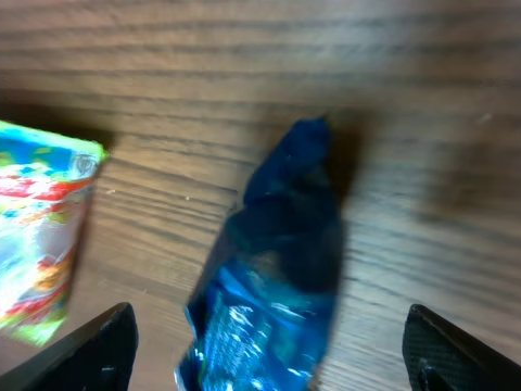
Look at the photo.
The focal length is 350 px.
(1) In the picture, is the gummy bag located at [9, 173] further left or further right than the blue packet?
Solution: Left
(2) Down or up — which way should the gripper shift in the frame to approach the blue packet?
Solution: Up
